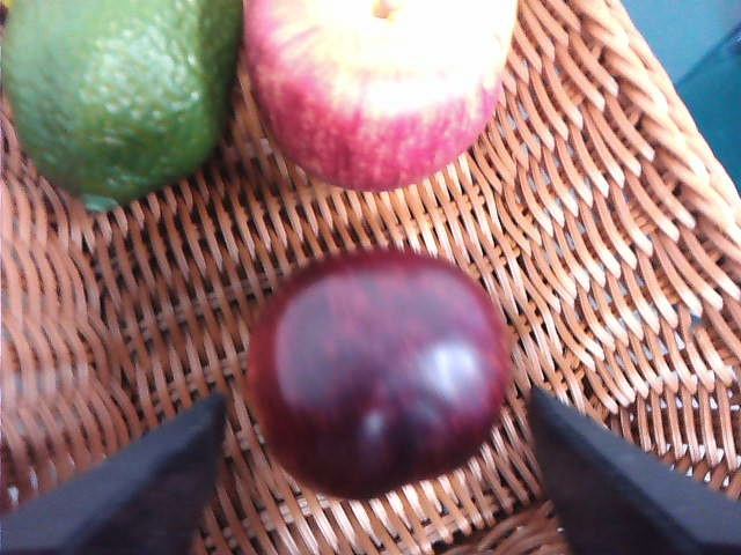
[request] Slicing the image top to bottom at a point between the red-and-yellow apple and the green fruit at [117, 94], would the red-and-yellow apple be in the right or left half?
a. left b. right
[reply] b
[request] Working up from the photo's lower edge, would the plum be met sooner than the green fruit at [117, 94]?
a. yes b. no
[reply] a
[request] Suppose a hand presses on the camera-view left side of the green fruit at [117, 94] and shoves it sideways; will the green fruit at [117, 94] go toward the gripper or away from the gripper?
a. away from the gripper b. toward the gripper
[reply] b
[request] If the screen darkens row by row starting at the top, which of the plum or the red-and-yellow apple goes dark first?
a. the plum b. the red-and-yellow apple
[reply] b
